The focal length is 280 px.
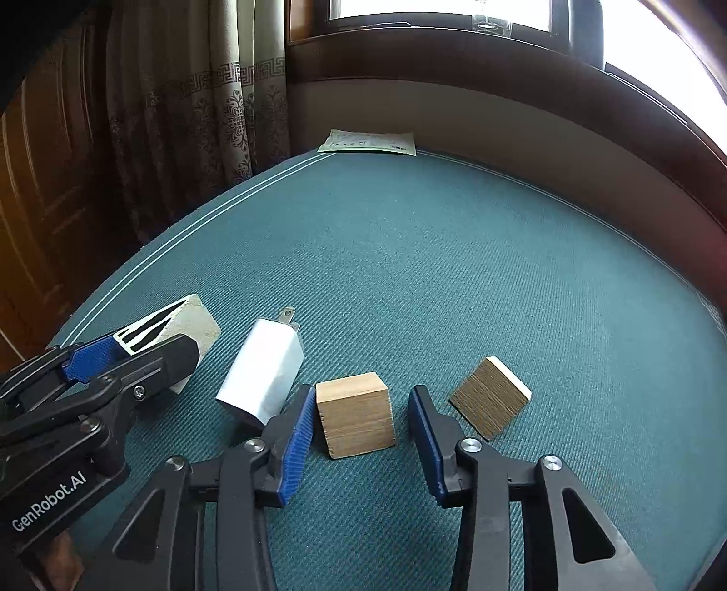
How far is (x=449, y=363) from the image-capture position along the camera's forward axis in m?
0.141

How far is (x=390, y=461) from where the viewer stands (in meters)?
0.109

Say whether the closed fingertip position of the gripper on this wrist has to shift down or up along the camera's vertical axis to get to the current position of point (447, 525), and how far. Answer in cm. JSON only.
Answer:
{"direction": "down", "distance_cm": 4.9}

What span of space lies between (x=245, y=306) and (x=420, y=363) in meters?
0.113

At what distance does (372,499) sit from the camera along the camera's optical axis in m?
0.098

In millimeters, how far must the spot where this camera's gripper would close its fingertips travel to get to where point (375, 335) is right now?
36

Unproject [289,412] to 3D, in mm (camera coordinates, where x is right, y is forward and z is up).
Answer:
(-27, 95, -34)

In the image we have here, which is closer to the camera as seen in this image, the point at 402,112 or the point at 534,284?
the point at 534,284

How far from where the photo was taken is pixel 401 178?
291 millimetres

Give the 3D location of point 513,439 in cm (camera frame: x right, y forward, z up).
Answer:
(7.2, 11.2, -5.8)

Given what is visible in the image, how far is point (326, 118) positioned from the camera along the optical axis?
47.8 centimetres

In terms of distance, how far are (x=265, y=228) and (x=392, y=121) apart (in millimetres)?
372

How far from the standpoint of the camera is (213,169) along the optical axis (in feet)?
1.761

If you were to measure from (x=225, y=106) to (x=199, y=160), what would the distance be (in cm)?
19.8

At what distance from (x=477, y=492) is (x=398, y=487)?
5.4cm

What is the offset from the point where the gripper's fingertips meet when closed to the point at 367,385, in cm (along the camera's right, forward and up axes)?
(0.0, -1.5, 0.9)

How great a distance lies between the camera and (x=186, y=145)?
0.507m

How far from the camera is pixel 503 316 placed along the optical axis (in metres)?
0.161

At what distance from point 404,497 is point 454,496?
0.144ft

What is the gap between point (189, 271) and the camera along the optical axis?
0.189m

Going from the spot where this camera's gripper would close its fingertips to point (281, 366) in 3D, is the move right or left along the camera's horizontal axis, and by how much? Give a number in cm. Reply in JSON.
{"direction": "left", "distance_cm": 3.6}

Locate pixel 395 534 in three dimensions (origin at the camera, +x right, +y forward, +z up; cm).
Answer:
(1.2, 8.8, -8.7)

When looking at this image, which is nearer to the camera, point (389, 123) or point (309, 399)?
point (309, 399)

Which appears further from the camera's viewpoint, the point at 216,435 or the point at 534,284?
the point at 534,284

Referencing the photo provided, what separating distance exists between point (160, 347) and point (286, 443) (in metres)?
0.065

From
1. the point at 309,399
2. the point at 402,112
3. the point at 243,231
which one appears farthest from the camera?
the point at 402,112

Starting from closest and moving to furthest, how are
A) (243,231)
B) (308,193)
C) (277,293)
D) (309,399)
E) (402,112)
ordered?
(309,399)
(277,293)
(243,231)
(308,193)
(402,112)
